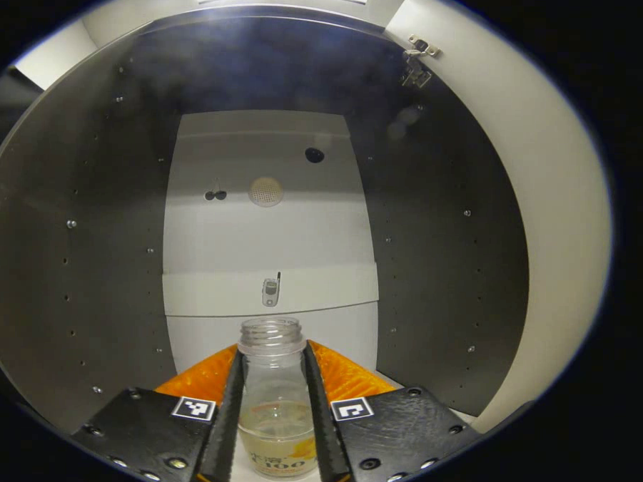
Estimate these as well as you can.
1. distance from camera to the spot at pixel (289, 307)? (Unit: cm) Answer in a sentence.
The z-distance from the camera to the spot at pixel (289, 307) is 31 centimeters.
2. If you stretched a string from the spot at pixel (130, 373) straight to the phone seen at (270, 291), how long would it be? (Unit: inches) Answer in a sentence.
A straight line from the spot at pixel (130, 373) to the phone seen at (270, 291) would be 9 inches long.
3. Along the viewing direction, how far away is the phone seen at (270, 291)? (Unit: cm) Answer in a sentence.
Along the camera's viewing axis, the phone seen at (270, 291) is 30 centimeters out.
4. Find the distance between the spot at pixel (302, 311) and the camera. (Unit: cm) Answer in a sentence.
In this image, the depth of the spot at pixel (302, 311) is roughly 31 centimeters.
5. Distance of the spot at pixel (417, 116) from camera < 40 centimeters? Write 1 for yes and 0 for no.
1
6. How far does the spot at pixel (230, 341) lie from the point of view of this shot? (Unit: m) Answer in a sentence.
From the lens, the spot at pixel (230, 341) is about 0.28 meters away.
